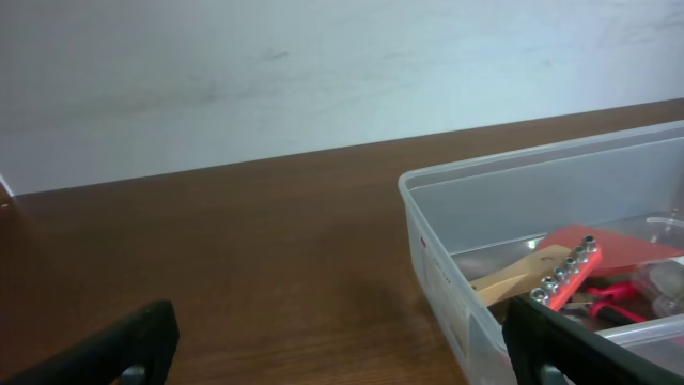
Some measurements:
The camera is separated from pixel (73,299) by 37 centimeters.
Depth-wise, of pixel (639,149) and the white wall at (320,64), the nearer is pixel (639,149).
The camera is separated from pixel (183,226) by 47 centimeters.
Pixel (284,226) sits 44 centimeters from the camera.
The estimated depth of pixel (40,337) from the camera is 33 centimeters.
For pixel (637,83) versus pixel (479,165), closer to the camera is pixel (479,165).
